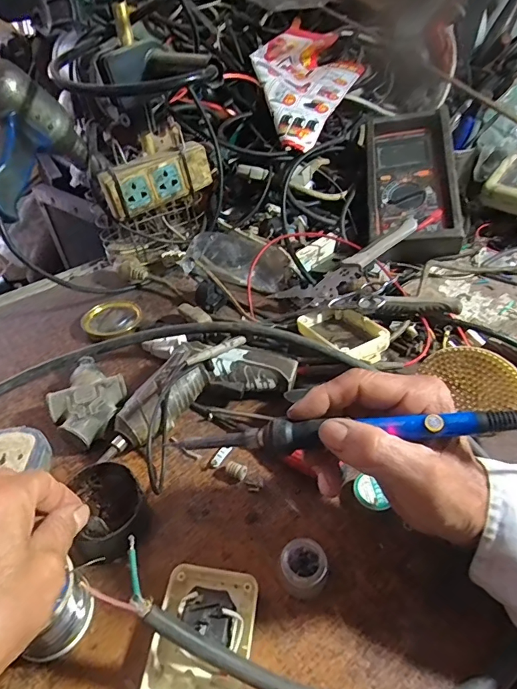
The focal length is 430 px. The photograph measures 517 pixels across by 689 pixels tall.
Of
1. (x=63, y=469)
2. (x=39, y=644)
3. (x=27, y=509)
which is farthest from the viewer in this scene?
(x=63, y=469)

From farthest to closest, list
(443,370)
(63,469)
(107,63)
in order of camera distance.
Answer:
1. (107,63)
2. (443,370)
3. (63,469)

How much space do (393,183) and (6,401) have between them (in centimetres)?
52.7

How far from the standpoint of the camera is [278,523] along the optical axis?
33.2 centimetres

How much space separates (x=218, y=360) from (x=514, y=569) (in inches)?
10.69

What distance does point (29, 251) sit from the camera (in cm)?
167.5

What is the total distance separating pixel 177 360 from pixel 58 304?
0.230 m

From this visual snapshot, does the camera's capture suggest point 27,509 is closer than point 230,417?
Yes

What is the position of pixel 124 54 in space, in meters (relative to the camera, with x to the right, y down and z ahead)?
(-0.144, -0.313, 0.465)

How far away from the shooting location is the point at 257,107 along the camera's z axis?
2.147 ft

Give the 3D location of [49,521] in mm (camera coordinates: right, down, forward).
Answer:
(-124, 105, 255)

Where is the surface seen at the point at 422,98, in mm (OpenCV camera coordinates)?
(296, -444, 777)

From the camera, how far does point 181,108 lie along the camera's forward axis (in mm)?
666

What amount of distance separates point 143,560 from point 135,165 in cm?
42.1

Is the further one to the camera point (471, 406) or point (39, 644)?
point (471, 406)

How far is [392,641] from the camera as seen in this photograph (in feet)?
0.904

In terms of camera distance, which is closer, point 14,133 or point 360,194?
point 14,133

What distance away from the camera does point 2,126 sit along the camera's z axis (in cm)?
41.9

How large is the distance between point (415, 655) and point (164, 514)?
0.197 m

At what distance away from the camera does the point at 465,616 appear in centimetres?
28.7

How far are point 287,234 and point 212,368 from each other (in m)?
0.239

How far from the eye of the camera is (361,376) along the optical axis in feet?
0.832

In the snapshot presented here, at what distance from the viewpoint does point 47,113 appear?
17.52 inches
